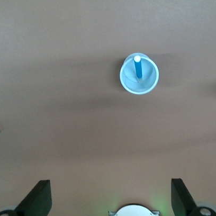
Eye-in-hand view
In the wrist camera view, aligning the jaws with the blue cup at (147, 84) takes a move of 7.3 cm to the right and 8.0 cm up.
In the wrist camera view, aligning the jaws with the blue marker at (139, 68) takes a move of 4.8 cm to the right and 11.7 cm up.
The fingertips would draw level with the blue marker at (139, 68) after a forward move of 33.9 cm.
